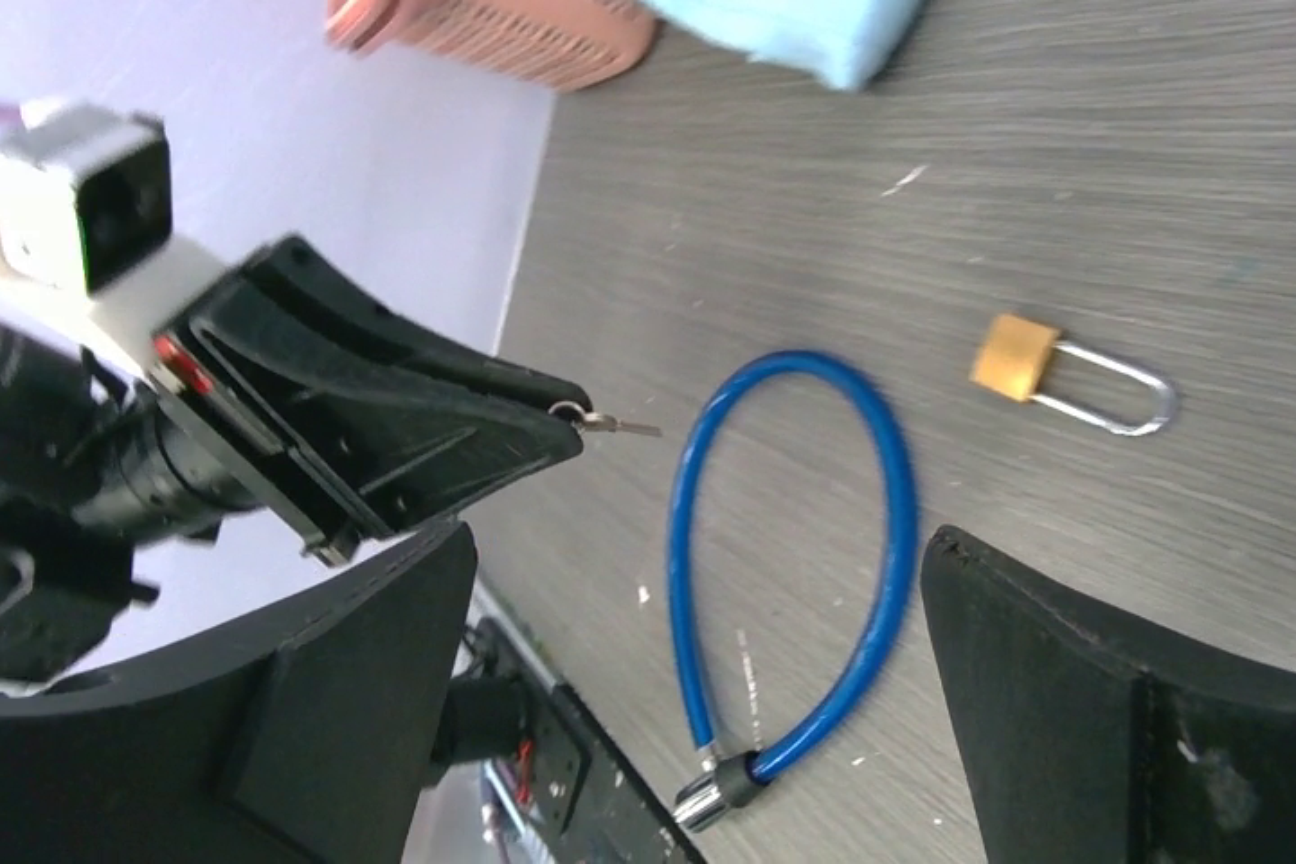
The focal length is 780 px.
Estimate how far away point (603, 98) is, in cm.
61.1
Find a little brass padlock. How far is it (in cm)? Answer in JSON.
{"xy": [1021, 342], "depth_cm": 29.8}
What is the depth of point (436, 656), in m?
0.127
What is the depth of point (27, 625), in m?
0.294
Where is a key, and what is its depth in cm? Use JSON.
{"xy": [591, 422], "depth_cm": 27.5}
